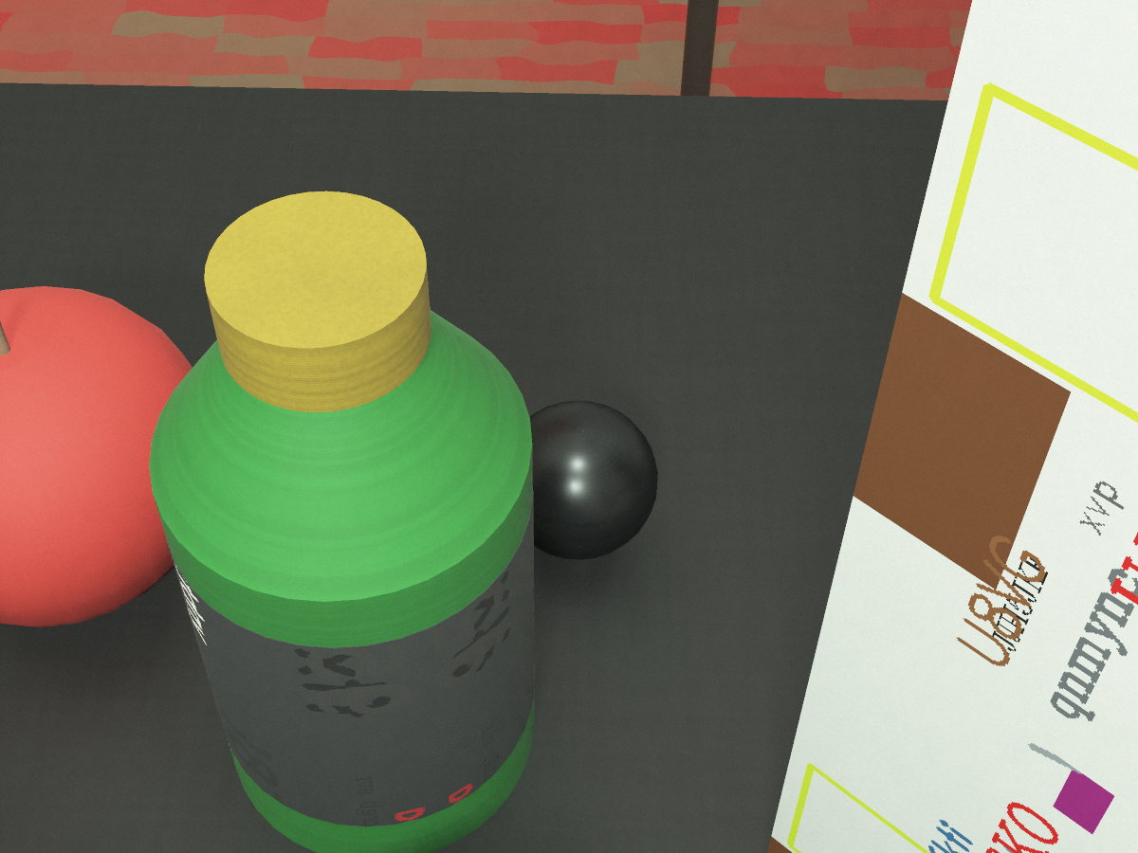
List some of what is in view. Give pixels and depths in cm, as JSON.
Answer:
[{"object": "bottle", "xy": [353, 533], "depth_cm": 23.3}]

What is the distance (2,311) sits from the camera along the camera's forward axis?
0.31 metres

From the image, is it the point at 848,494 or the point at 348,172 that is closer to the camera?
the point at 848,494

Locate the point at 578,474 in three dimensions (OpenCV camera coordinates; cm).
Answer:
(0.2, 0.9, 32.2)

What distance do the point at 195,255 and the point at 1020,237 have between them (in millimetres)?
275

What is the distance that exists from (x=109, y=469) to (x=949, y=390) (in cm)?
16.8

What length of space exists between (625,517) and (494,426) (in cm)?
8.6

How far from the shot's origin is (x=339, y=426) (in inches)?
8.99

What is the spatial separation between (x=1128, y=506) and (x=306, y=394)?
0.349 ft

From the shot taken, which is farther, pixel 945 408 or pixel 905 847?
pixel 905 847

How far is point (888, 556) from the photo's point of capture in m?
0.21

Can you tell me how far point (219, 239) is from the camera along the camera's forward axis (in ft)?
0.75

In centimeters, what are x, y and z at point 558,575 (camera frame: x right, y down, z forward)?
(-0.2, 3.1, 34.3)

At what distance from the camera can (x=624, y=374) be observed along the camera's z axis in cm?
37.9

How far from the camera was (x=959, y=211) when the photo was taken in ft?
0.55

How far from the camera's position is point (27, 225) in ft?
1.34

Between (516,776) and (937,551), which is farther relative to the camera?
(516,776)

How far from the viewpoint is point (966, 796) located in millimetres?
232
